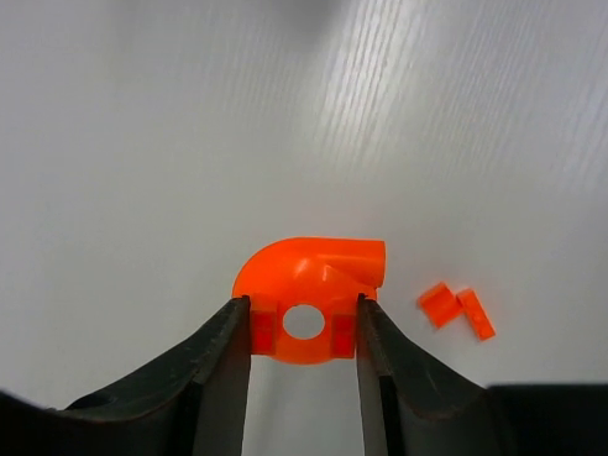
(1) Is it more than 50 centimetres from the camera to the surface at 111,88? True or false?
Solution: false
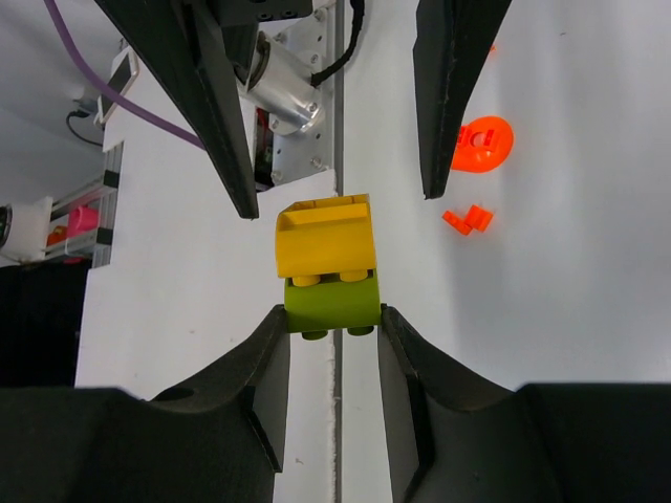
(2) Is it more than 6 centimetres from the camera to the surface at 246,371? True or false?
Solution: true
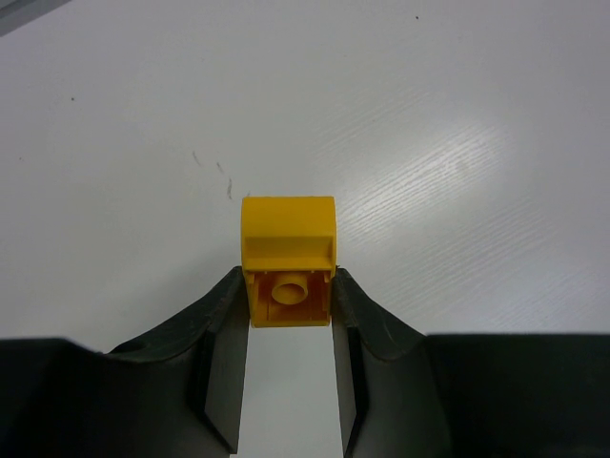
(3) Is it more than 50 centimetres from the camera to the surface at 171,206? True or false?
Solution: false
